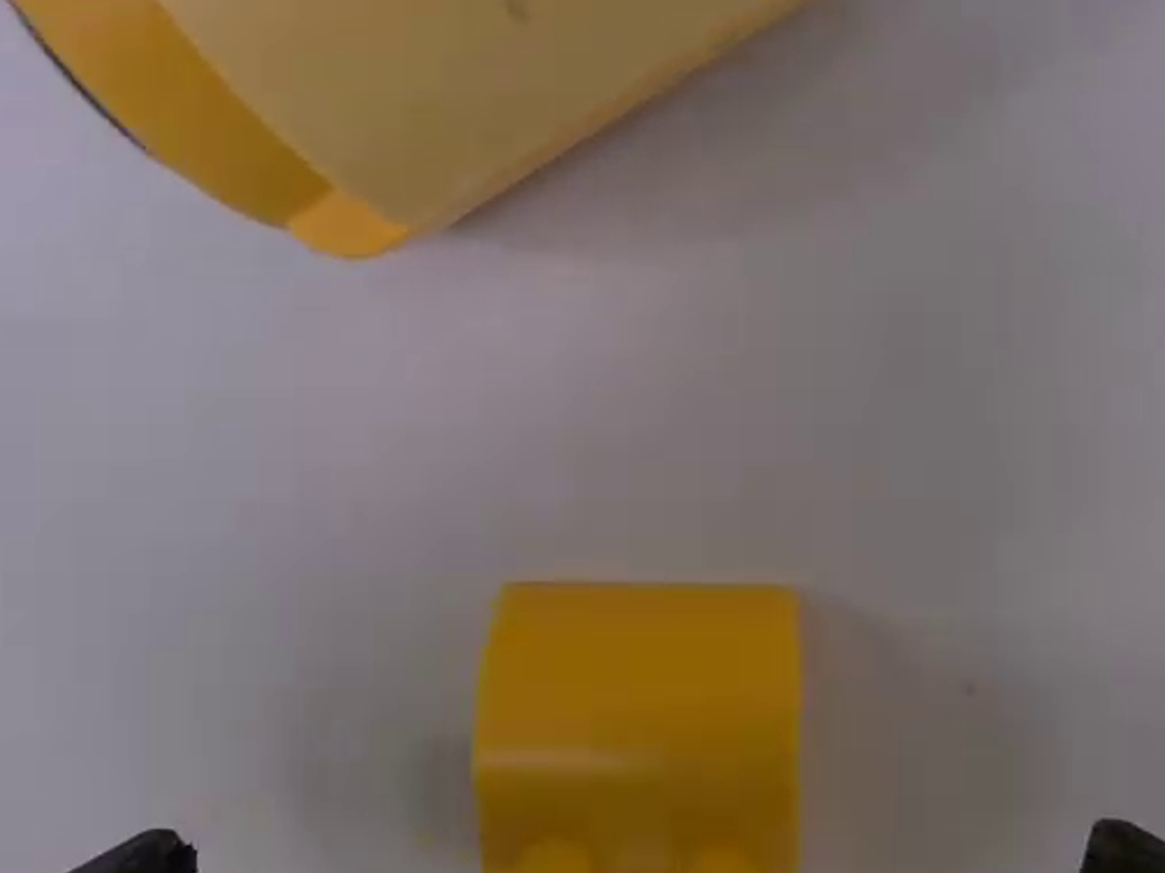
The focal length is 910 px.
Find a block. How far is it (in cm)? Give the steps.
Pixel: (640, 721)
Edges: (481, 827), (801, 832)
Size in the image = √((801 − 481)² + (832 − 827)²) = 320 px
Actual size ≈ 3.0 cm
Distance from the camera = focal length × actual size / size in the image = 910 × 3.0 / 320 = 8.5 cm
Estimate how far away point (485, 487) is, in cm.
9.7
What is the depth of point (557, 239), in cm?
8.6
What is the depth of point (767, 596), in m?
0.094
